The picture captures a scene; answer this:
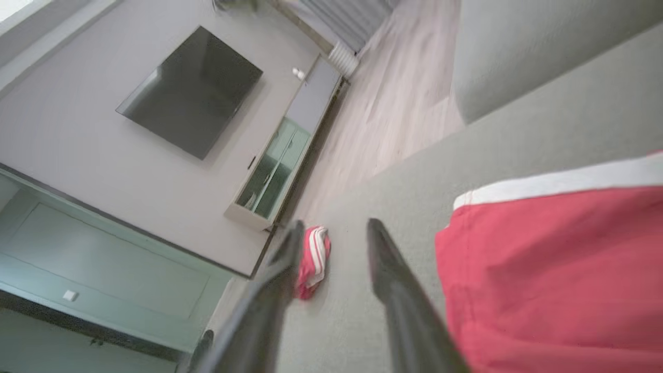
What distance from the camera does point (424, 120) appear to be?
1.204 m

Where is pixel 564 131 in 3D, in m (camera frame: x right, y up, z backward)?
(0.209, 0.068, -0.222)

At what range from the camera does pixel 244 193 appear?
7.146 ft

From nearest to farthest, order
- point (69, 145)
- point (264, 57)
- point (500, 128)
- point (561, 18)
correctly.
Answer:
point (500, 128) < point (561, 18) < point (69, 145) < point (264, 57)

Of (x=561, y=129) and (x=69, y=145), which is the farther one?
(x=69, y=145)

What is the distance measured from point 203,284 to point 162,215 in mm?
1028

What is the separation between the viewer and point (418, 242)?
0.989 ft

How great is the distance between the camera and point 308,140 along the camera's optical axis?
98.07 inches

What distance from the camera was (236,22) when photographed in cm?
276.6

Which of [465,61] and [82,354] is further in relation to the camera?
[82,354]

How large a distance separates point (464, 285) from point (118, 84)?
9.319 ft

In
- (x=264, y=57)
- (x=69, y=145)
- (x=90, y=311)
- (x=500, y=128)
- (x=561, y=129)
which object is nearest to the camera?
(x=561, y=129)

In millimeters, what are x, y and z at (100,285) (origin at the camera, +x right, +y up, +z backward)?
(-2131, -717, -2279)

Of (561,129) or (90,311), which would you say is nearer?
(561,129)

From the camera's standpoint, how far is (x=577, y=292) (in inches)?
5.02

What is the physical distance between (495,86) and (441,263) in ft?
1.345

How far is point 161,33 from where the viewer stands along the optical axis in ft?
7.570

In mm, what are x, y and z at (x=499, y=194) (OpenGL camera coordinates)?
(122, 9, -184)

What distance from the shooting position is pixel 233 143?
245.6 centimetres

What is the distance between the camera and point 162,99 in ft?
6.999

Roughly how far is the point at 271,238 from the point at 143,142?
1.325 m

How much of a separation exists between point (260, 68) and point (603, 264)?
3.135 m

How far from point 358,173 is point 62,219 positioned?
2697 millimetres
